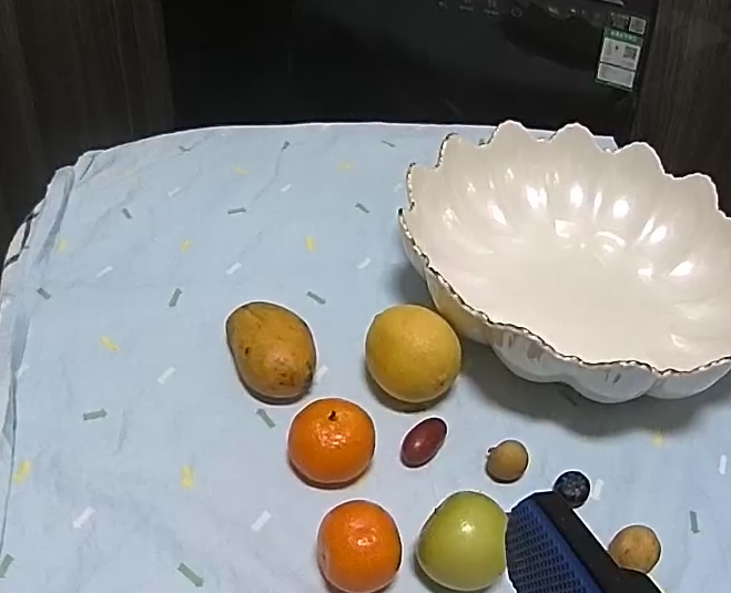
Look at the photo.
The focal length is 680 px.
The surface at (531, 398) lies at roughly 0.421m from the camera.
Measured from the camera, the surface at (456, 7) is 0.700m away.
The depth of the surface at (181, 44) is 0.827m.
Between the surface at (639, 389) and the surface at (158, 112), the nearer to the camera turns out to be the surface at (639, 389).
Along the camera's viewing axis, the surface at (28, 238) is 0.489m out.
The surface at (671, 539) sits 0.345m from the camera.
